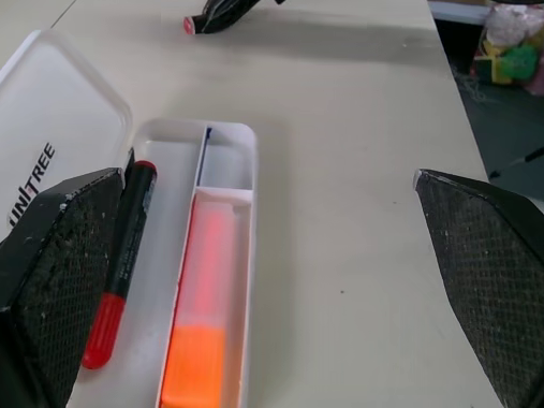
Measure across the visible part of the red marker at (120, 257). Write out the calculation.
True size ≈ 12.1 cm
Edge pixels: (94, 369), (144, 161)
Apparent size = √((144 - 94)² + (369 - 161)²) = 214 px
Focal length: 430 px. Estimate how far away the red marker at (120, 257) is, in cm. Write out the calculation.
Distance from the camera = focal length · true size / apparent size = 430 · 12.1 / 214 = 24.3 cm
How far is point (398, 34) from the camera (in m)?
0.44
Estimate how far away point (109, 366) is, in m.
0.21
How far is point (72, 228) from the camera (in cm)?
7.3
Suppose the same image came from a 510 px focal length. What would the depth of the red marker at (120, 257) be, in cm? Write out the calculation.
Distance from the camera = focal length · true size / apparent size = 510 · 12.1 / 214 = 28.8 cm
